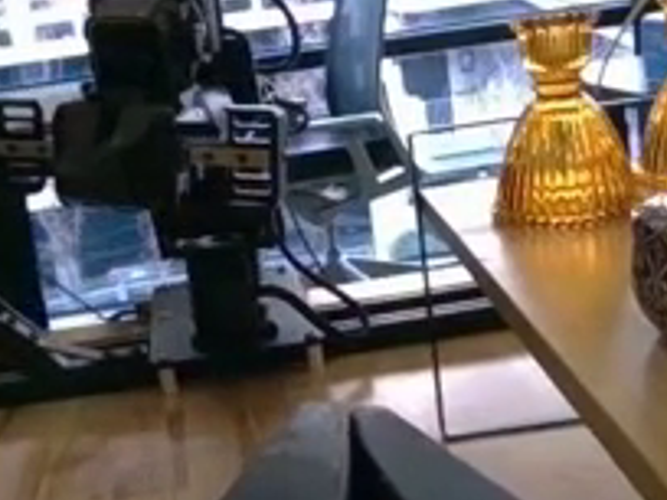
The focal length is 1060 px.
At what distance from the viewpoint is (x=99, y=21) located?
0.600m

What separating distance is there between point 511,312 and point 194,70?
0.325 meters

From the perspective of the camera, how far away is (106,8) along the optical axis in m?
0.603

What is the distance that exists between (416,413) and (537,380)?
0.086 metres

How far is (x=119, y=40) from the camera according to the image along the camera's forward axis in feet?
1.974

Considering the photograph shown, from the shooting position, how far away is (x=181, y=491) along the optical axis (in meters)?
0.586

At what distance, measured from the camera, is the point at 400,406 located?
67.2 centimetres

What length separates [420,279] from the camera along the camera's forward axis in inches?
34.45

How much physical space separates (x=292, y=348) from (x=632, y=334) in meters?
0.441

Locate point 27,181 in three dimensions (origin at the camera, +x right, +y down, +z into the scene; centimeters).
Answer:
(-19.0, -4.2, 64.2)

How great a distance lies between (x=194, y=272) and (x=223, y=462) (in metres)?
0.191

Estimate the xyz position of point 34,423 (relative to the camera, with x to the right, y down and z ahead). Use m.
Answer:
(-0.205, 0.118, 0.708)

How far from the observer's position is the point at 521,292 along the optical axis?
39.2cm

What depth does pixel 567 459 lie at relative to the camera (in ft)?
1.894

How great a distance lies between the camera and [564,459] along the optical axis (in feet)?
1.896

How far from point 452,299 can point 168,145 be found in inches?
12.48

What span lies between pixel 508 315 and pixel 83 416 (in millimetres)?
414

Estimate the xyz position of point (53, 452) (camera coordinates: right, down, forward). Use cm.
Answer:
(-17.9, 12.9, 66.1)
